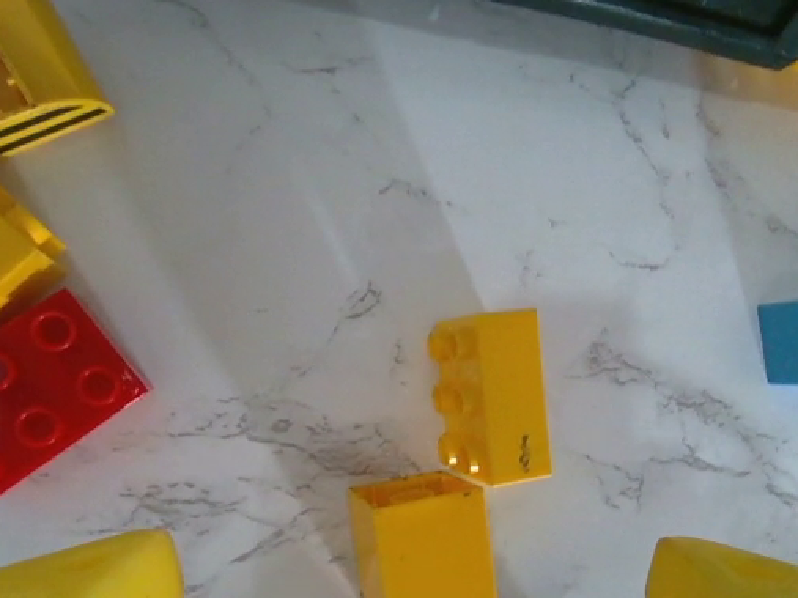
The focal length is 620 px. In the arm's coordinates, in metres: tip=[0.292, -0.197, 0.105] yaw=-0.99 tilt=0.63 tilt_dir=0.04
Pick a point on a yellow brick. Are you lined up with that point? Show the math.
Yellow brick: at (419, 527)
Spot straight below the gripper: (306, 477)
Gap right in the picture ≈ 0.024 m
Gap up in the picture ≈ -0.010 m
Picture right, in the arm's axes = (cos(yaw), sin(yaw)) = (cos(-0.99), sin(-0.99)) = (0.549, -0.836)
Picture up, in the arm's axes = (-sin(yaw), cos(yaw)) = (0.836, 0.549)
Move = gap right · picture right + gap up · picture up = 0.024 · (0.549, -0.836) + (-0.010) · (0.836, 0.549) = (0.005, -0.026) m
Goal = tip + move = (0.292, -0.197) + (0.005, -0.026) = (0.297, -0.223) m
Distance to move = √(0.005² + (-0.026)²) = 0.026 m
Lined up (within 0.02 m)? 0.026 ≥ 0.02, so no
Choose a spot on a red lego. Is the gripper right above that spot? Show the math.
Red lego: at (21, 392)
Spot straight below the gripper: (306, 477)
Gap right in the picture ≈ -0.070 m
Gap up in the picture ≈ 0.026 m
Picture right, in the arm's axes = (cos(yaw), sin(yaw)) = (cos(-0.99), sin(-0.99)) = (0.549, -0.836)
Picture up, in the arm's axes = (-sin(yaw), cos(yaw)) = (0.836, 0.549)
Move = gap right · picture right + gap up · picture up = -0.070 · (0.549, -0.836) + 0.026 · (0.836, 0.549) = (-0.017, 0.073) m
Goal = tip + move = (0.292, -0.197) + (-0.017, 0.073) = (0.275, -0.124) m
Distance to move = √((-0.017)² + 0.073²) = 0.075 m
Lined up (within 0.02 m)? 0.075 ≥ 0.02, so no
